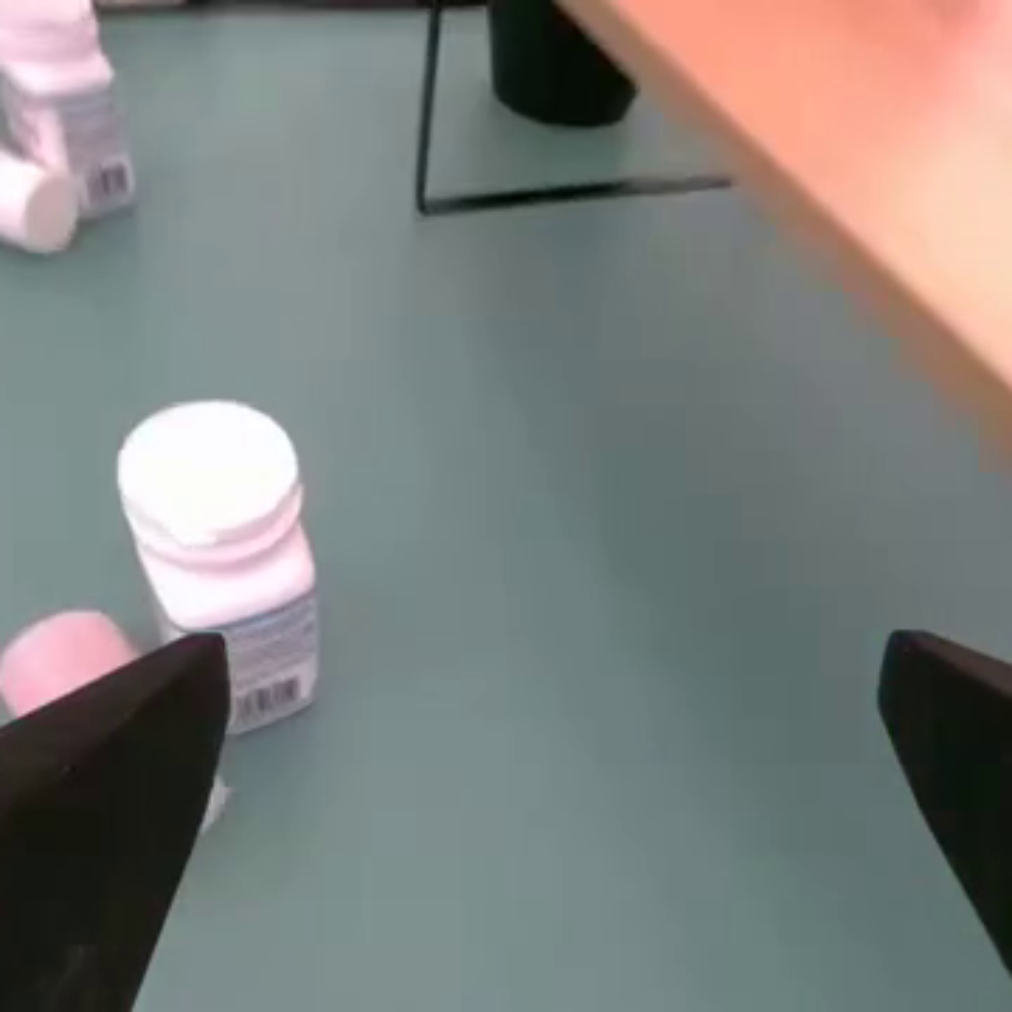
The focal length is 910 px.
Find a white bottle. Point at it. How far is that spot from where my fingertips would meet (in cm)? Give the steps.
Where the fingertips would meet: pixel (553, 664), depth ≈ 10.9 cm
White bottle: pixel (209, 462), depth ≈ 20.6 cm
Forward = object depth - fingertip depth = 20.6 - 10.9 = 9.7 cm
Right of the fingertips ≈ -6.8 cm
Down from the fingertips ≈ -2.9 cm
Total distance = sqrt(forward^2 + right^2 + down^2) = sqrt(9.7^2 + (-6.8)^2 + (-2.9)^2) = 12.2 cm
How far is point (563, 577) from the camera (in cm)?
30.0
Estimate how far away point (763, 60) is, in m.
0.229
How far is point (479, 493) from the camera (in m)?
0.319
